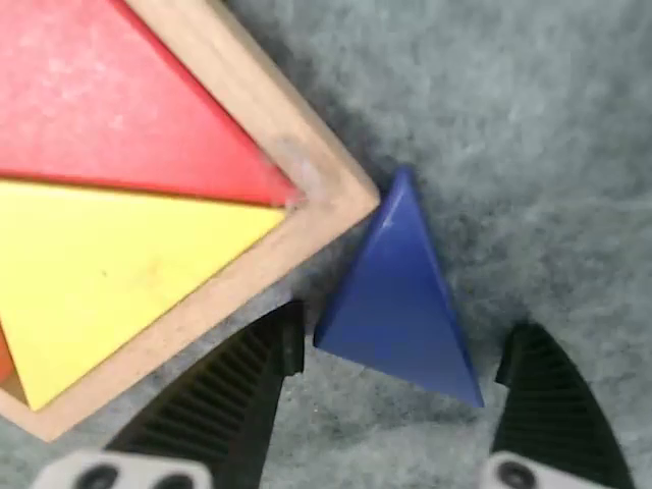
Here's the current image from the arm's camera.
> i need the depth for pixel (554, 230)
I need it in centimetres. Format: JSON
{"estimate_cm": 10.0}
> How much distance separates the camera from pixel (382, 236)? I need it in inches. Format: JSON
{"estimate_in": 3.8}
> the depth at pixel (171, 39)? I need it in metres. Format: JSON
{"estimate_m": 0.079}
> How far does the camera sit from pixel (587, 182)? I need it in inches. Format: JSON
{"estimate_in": 3.7}
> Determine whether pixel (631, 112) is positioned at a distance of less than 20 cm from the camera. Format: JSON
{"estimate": true}
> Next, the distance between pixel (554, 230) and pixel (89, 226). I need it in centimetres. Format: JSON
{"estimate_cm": 10.0}
